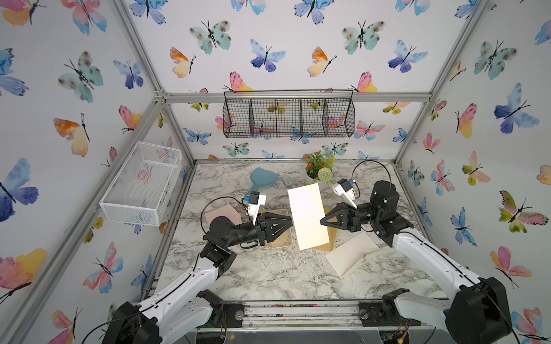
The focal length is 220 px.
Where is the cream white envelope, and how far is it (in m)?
(342, 259), 0.882 m
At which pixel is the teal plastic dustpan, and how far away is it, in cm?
(260, 177), 116.6 cm
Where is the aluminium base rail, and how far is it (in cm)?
(267, 316), 76.5 cm
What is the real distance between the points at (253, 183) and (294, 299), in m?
0.583
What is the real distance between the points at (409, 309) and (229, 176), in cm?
94.9
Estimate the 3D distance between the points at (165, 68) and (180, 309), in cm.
88.3
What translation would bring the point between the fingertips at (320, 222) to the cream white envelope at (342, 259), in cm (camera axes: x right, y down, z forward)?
12.8, 19.3, 23.8
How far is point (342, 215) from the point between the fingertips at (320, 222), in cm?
6.8
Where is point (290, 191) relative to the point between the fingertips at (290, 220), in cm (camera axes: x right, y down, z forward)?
0.0, -8.7, 0.0
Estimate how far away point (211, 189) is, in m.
1.115
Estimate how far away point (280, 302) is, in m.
0.781
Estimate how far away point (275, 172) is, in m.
1.194
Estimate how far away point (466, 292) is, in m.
0.410
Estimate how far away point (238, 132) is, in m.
1.001
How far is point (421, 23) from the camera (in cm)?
75.5
